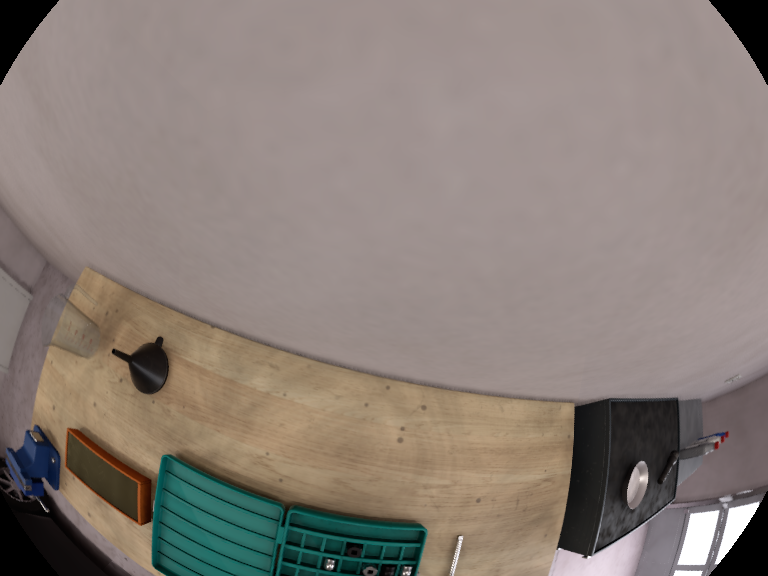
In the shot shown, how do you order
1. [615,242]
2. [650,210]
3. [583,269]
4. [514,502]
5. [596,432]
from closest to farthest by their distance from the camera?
[650,210], [615,242], [583,269], [514,502], [596,432]

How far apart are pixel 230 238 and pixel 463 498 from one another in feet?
1.902

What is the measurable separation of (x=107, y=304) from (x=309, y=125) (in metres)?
0.761

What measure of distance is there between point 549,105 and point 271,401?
53.0 centimetres

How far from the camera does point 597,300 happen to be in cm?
16.6

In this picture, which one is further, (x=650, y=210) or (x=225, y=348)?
(x=225, y=348)

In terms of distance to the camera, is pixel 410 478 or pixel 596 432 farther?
pixel 596 432

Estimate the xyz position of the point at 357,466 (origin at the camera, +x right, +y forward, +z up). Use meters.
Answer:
(-0.048, 0.397, -0.324)

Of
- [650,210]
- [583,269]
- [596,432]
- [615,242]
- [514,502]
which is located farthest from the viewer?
[596,432]

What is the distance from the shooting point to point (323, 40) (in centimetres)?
6.6

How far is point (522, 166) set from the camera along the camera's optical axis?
0.325 feet

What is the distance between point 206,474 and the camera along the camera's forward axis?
30.5cm

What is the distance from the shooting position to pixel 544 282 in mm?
164

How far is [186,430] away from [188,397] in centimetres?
6.8

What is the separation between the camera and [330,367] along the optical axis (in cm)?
48.1

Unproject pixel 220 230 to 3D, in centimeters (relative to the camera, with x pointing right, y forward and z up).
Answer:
(-13.5, 18.3, 4.7)

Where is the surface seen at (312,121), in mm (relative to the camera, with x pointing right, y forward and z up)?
(-33, 100, 76)

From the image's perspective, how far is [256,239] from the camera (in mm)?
186

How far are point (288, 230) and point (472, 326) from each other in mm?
186

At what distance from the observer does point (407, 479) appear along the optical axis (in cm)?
39.8

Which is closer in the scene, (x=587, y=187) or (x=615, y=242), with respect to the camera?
(x=587, y=187)

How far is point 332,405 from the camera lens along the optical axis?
1.463 feet

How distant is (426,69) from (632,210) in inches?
5.08
